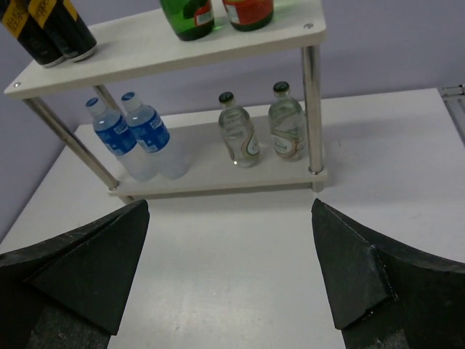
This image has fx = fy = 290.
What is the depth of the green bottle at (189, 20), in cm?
39.3
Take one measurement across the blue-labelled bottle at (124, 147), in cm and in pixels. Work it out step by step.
True size: about 21.1 cm
Edge pixels: (91, 99), (147, 180)
Size in pixels = sqrt((147 - 91)^2 + (180 - 99)^2) = 98 px
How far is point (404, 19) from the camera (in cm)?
61.0
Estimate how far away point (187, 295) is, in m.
0.53
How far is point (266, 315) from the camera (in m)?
0.48
